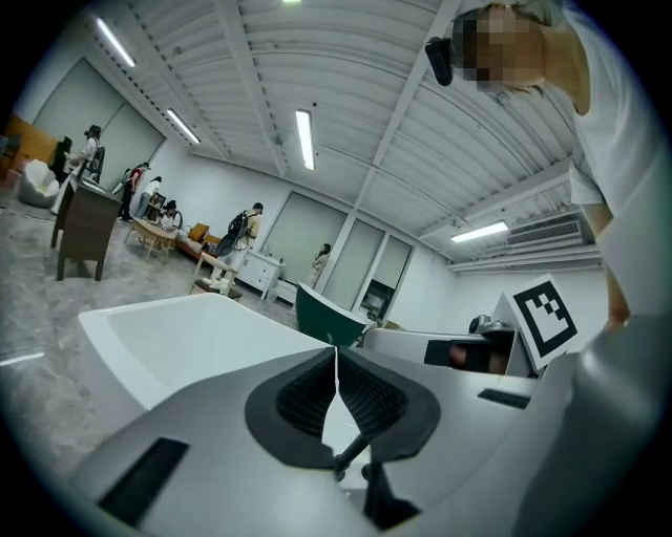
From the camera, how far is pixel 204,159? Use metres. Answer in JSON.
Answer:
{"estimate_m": 3.43}
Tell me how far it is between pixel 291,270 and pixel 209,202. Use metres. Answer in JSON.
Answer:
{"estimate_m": 3.00}
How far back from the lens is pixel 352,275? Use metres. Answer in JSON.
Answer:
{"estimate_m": 3.75}
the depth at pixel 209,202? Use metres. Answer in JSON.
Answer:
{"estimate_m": 3.45}
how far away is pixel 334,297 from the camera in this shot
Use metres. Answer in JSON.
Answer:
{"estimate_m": 3.71}
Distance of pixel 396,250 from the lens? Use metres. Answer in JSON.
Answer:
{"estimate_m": 3.84}
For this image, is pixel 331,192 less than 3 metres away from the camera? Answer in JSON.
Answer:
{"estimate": false}
